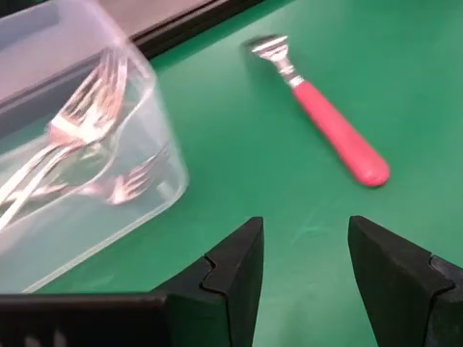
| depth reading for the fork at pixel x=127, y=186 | 6.6 in |
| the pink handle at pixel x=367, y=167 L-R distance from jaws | right: 1.8 in |
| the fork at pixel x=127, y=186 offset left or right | left: 3.6 in |
